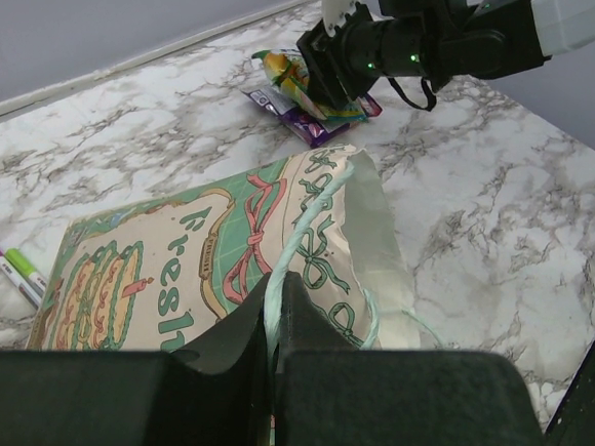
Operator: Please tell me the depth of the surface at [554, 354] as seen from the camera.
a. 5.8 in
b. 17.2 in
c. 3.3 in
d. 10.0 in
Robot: b
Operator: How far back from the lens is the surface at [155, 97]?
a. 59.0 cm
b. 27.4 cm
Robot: a
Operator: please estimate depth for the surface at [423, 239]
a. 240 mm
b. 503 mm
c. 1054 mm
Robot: b
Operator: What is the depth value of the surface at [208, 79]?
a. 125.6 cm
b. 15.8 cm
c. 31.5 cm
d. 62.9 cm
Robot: d
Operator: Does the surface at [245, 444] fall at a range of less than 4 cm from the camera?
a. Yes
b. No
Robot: b
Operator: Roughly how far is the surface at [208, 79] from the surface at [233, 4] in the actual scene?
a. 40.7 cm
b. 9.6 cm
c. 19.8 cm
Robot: c
